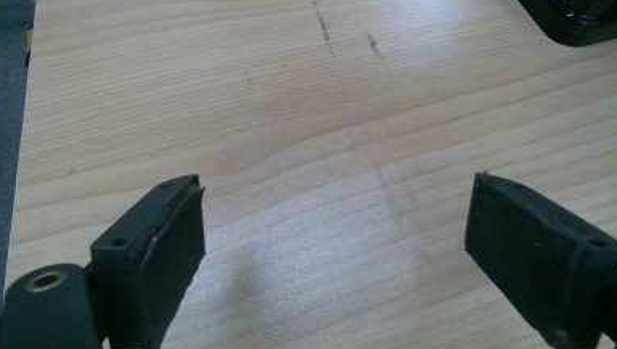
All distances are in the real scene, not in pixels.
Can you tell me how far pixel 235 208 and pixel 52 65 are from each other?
0.418 ft

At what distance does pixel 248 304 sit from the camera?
0.12 m

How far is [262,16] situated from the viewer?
7.24 inches

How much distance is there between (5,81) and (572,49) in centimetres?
126.5

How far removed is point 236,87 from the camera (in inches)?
6.45

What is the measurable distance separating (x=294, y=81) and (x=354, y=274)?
9.2 centimetres

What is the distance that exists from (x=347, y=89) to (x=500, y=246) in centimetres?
10.0

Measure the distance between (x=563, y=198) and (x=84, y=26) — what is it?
0.792 feet

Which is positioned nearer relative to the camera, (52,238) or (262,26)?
(52,238)

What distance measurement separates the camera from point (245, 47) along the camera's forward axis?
175 millimetres

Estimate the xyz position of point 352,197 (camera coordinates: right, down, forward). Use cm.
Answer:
(1.7, 0.9, 13.9)

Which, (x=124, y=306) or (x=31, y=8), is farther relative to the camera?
(x=31, y=8)

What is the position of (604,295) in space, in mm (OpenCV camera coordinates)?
(53, 22, 64)

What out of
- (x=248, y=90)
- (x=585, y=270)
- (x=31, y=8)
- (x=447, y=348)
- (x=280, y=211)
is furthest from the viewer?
(x=31, y=8)

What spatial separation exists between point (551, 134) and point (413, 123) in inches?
2.26

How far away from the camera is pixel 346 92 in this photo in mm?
161

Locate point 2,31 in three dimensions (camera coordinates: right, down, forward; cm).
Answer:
(-94.2, -44.1, 103.5)

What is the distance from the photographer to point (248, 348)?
0.379ft

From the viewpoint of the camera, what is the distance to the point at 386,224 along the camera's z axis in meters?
0.13

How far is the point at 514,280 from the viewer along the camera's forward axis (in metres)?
0.08

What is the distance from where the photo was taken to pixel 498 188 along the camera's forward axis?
8.3cm

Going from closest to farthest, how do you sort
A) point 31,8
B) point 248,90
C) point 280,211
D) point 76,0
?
point 280,211 < point 248,90 < point 76,0 < point 31,8
